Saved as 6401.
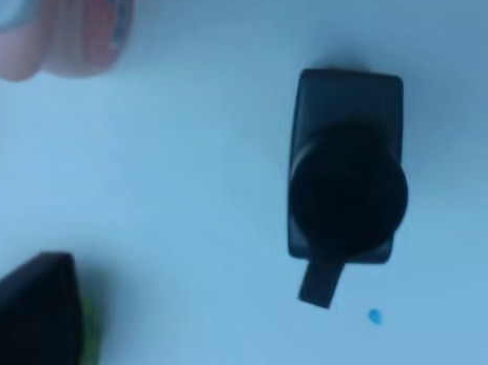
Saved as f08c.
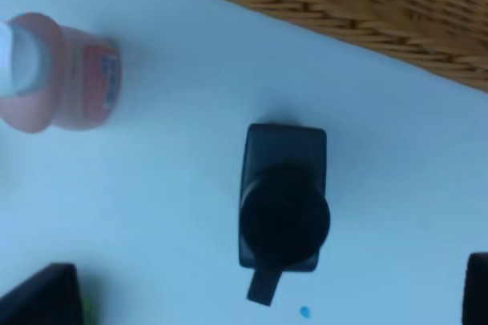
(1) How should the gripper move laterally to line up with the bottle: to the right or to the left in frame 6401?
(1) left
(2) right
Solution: 1
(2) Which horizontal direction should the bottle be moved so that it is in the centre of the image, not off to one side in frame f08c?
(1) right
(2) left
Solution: 1
